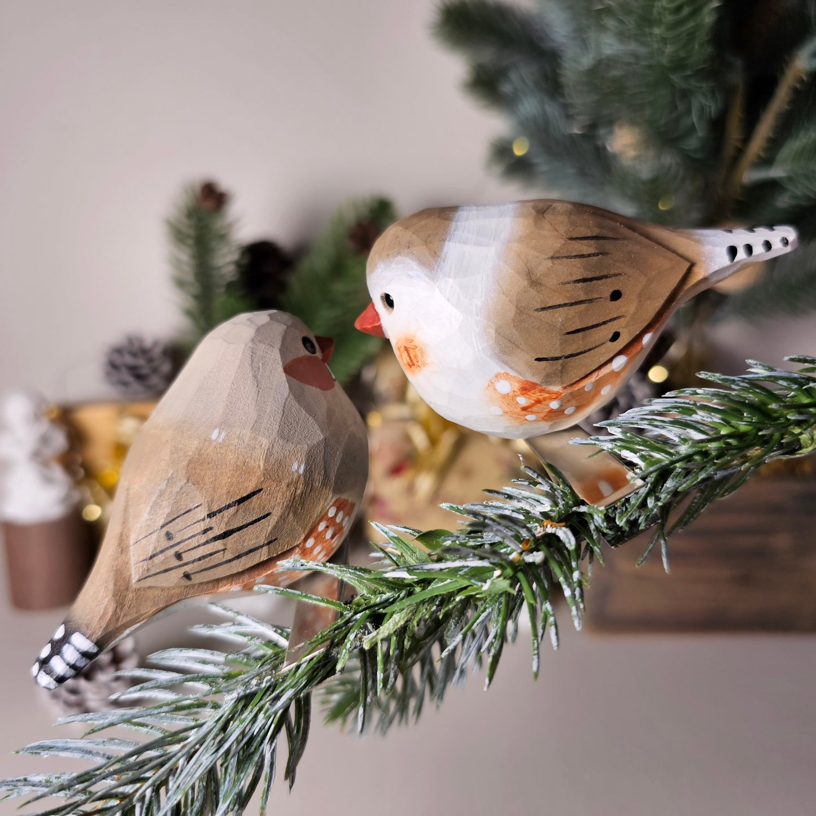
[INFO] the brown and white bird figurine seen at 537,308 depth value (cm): 19.3
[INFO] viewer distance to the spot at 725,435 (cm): 16.9
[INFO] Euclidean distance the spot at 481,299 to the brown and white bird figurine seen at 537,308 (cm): 1.1
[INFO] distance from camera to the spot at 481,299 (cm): 19.4
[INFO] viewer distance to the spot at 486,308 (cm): 19.4
